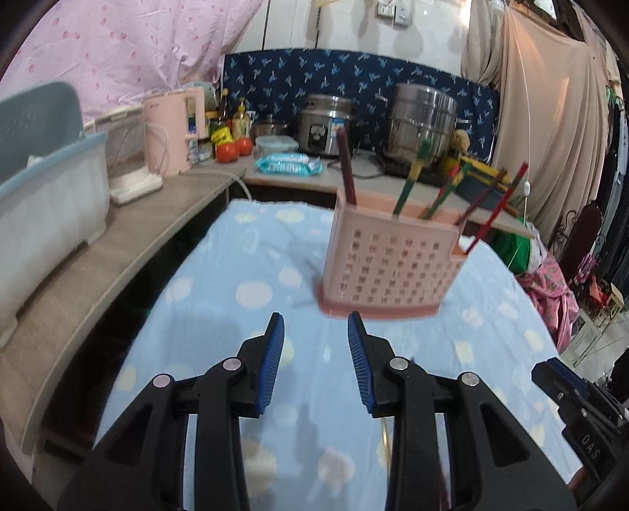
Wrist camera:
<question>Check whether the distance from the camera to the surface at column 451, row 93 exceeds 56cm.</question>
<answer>Yes</answer>
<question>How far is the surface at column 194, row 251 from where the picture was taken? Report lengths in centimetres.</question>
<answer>38cm</answer>
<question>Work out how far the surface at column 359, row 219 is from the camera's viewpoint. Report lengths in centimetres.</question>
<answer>23cm</answer>
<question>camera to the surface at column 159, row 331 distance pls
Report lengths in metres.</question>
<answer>0.24m</answer>
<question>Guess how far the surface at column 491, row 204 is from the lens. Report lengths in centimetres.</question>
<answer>72cm</answer>
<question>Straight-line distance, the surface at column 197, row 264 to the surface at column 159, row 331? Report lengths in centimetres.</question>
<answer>13cm</answer>
